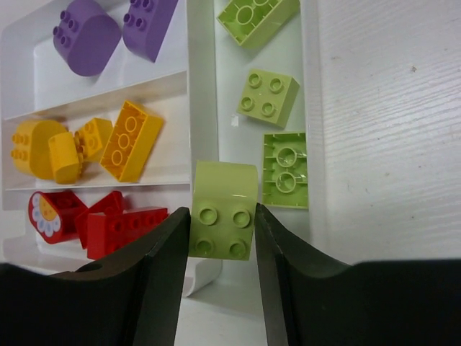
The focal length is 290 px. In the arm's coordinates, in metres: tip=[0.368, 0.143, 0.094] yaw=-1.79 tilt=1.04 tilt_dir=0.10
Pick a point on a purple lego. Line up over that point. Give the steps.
Purple lego: at (87, 35)
Spot straight below the gripper: (221, 211)
Offset right in the image: about -0.152 m
Offset up in the image: about 0.153 m
Image right, in the arm's axes = (cos(yaw), sin(yaw)) = (cos(-1.79), sin(-1.79)) = (-0.217, -0.976)
Image up, in the arm's axes = (-sin(yaw), cos(yaw)) = (0.976, -0.217)
Move = offset right * image right + offset up * image up = -0.152 * (-0.217, -0.976) + 0.153 * (0.976, -0.217) = (0.182, 0.115) m
Target = tip + move = (0.368, 0.143) + (0.182, 0.115) = (0.550, 0.258) m
Length of the move = sqrt(0.182^2 + 0.115^2) = 0.215 m
Already lined up (within 0.02 m)? 0.215 >= 0.02, so no
